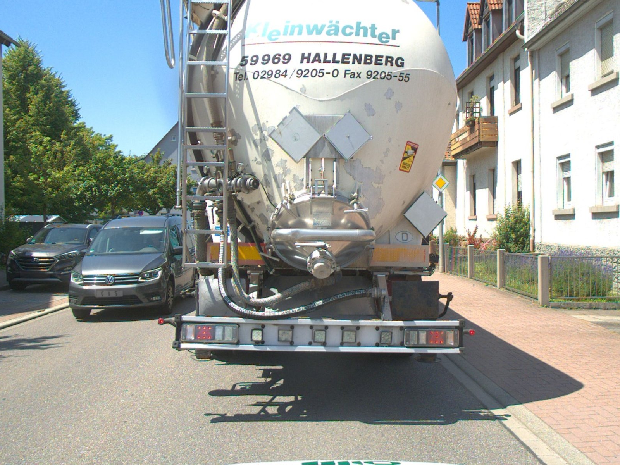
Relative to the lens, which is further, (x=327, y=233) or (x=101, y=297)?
(x=101, y=297)

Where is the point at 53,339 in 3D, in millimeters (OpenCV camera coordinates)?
(-3765, 1491, 9229)

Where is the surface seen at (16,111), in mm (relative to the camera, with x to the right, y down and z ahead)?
(-18609, -7291, 39897)

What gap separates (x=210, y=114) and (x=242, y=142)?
1.28 ft

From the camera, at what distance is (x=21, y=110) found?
137ft

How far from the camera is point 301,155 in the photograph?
502 centimetres

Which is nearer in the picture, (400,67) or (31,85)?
(400,67)

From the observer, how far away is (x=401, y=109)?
17.0ft

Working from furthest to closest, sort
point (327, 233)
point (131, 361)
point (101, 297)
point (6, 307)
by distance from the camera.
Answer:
point (6, 307) → point (101, 297) → point (131, 361) → point (327, 233)

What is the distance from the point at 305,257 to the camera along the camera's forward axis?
5.26m

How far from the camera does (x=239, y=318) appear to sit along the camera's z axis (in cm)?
498

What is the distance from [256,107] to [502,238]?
16220 mm

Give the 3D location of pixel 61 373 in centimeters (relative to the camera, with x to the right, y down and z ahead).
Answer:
(-273, 147, 690)

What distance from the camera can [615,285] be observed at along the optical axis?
48.1 ft

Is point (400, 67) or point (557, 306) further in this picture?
point (557, 306)

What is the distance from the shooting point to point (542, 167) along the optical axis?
19175 millimetres

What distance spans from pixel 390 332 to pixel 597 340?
448 centimetres

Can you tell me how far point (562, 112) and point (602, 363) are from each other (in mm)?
12413

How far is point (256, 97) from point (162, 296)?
7.19 metres

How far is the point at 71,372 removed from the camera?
695cm

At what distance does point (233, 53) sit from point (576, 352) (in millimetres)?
5214

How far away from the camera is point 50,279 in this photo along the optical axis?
1533 centimetres

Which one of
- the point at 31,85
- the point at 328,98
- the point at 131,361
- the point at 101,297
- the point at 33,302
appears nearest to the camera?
the point at 328,98
